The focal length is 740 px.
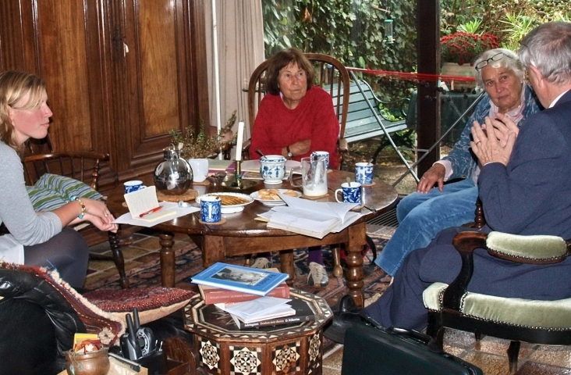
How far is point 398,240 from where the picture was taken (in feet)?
10.4

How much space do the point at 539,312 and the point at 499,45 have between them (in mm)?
3010

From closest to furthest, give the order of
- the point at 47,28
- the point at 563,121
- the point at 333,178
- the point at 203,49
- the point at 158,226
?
the point at 563,121 → the point at 158,226 → the point at 333,178 → the point at 47,28 → the point at 203,49

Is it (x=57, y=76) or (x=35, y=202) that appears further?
(x=57, y=76)

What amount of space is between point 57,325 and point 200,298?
1.62 ft

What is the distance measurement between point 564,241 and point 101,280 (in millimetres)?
2437

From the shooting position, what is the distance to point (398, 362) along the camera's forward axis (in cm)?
201

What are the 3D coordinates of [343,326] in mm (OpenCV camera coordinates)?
(221, 526, 2797)

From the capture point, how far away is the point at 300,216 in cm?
258

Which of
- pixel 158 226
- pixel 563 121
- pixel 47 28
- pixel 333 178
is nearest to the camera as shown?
pixel 563 121

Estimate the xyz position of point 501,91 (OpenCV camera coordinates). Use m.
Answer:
(0.94, -0.42, 3.22)

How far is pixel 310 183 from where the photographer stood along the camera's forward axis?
2855 millimetres

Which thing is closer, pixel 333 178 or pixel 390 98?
pixel 333 178

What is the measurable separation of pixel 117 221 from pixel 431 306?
1.15 m

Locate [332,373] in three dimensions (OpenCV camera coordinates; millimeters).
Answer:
(178, 699, 2779)

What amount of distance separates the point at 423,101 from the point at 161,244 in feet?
8.25

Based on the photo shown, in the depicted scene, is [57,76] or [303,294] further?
[57,76]

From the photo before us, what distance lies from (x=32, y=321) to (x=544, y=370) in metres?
1.91

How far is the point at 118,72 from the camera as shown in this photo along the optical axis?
437 centimetres

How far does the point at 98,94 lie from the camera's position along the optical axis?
430 centimetres

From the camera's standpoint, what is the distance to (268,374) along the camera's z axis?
2.01m

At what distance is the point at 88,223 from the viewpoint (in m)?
3.38

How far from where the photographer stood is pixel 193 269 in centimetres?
394
